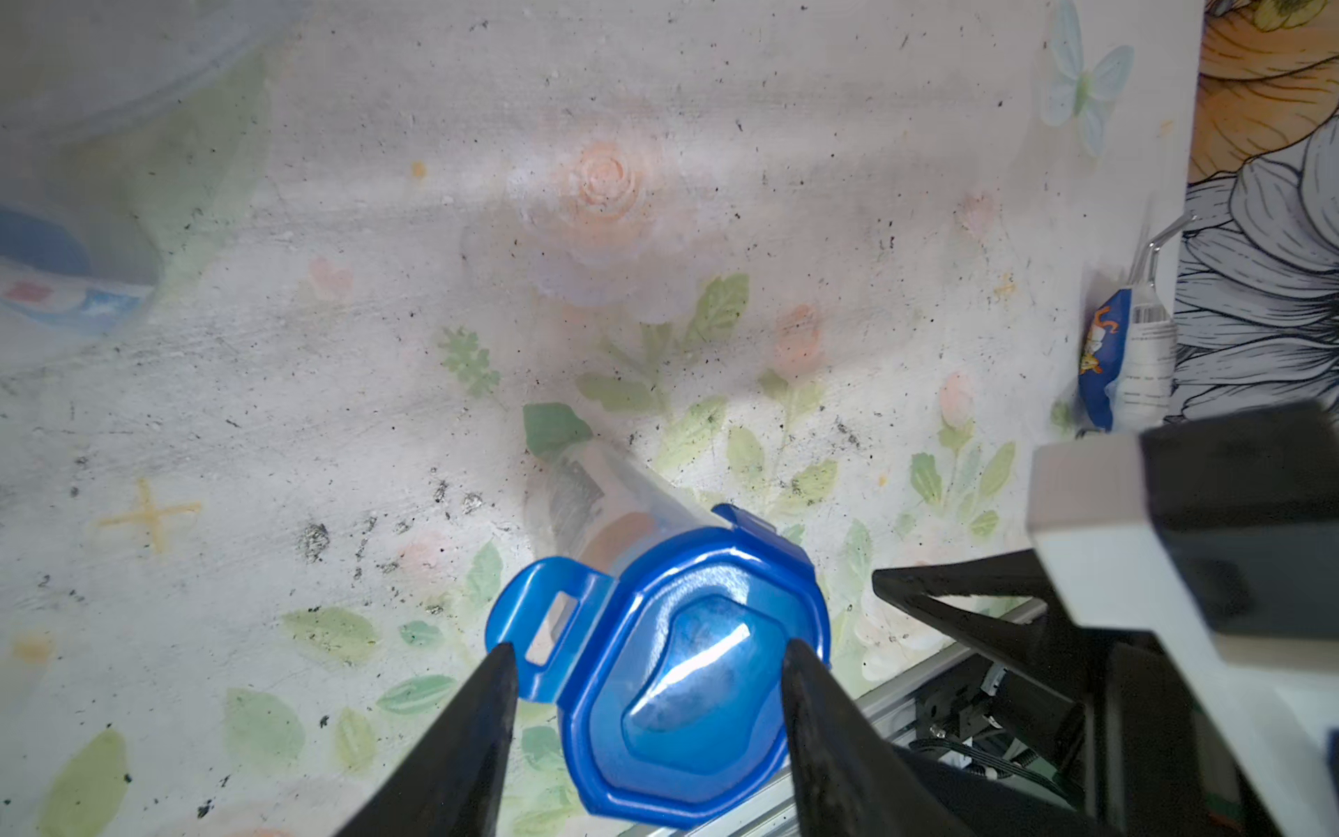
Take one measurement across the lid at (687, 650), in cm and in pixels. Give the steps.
True size ≈ 8.3 cm
Opposite edges: (561, 728), (814, 574)
Size in pixels = √((814 - 561)² + (728 - 574)²) = 296 px
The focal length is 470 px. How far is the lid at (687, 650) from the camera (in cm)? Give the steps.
Distance from the camera = focal length · true size / size in pixels = 470 · 8.3 / 296 = 13.2 cm
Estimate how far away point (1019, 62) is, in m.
0.34
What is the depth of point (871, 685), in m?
0.39
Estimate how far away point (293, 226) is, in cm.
20.1
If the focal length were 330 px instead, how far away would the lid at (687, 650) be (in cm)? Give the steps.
Distance from the camera = focal length · true size / size in pixels = 330 · 8.3 / 296 = 9.3 cm
